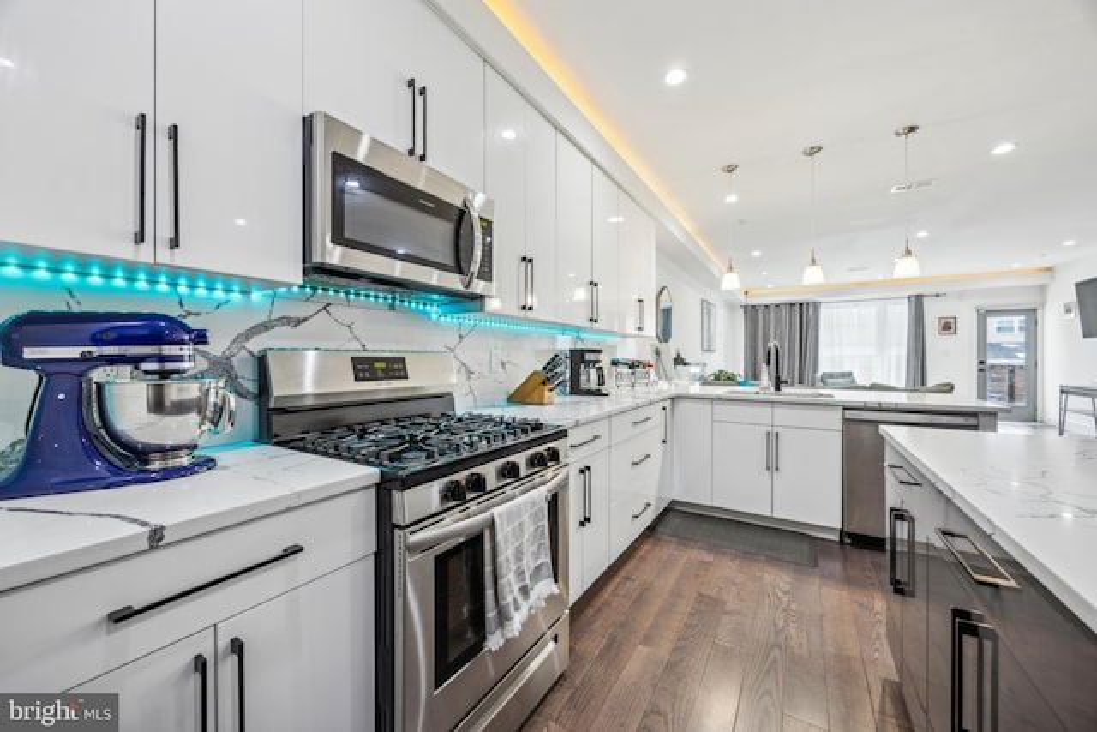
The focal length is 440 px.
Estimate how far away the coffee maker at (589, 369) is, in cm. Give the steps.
Edge pixels: (589, 348), (589, 396)
Physical span ≈ 32.2 cm
Span in the image = 396 − 348 = 48 px
Depth = focal length × physical span / span in the image = 440 × 32.2 / 48 = 295.2 cm
